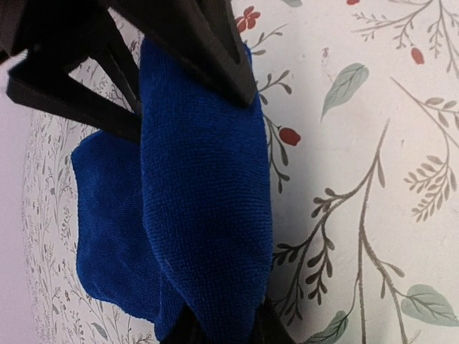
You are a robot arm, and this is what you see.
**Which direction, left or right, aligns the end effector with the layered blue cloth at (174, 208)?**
left

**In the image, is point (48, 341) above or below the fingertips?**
below

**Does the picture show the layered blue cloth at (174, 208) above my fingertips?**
yes

